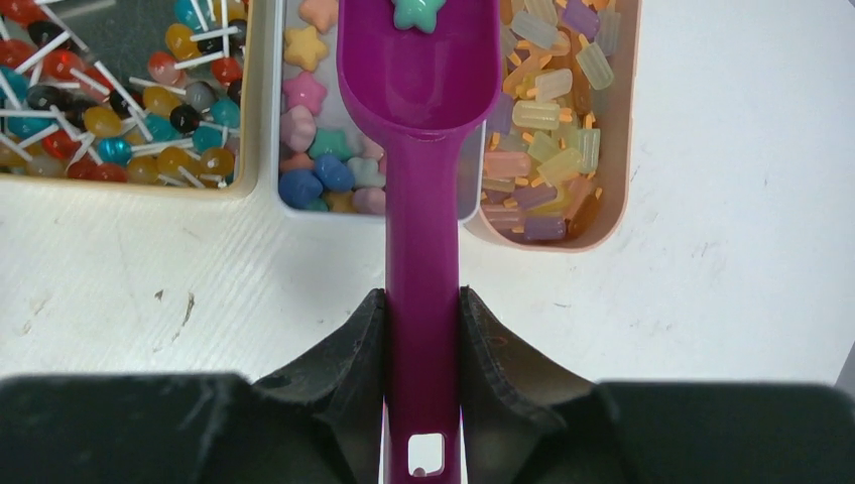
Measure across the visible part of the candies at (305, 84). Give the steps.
True span ≈ 1.8 cm
Edge pixels: (301, 104), (308, 72)
Span in pixels = √((308 - 301)² + (104 - 72)²) = 33 px
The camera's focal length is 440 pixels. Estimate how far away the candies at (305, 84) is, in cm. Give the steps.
Depth = focal length · true span / span in pixels = 440 · 1.8 / 33 = 24.0 cm
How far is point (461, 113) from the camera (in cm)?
13.5
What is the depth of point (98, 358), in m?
0.22
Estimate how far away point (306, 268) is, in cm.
24.6
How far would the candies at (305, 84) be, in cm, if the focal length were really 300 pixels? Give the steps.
Depth = focal length · true span / span in pixels = 300 · 1.8 / 33 = 16.4 cm
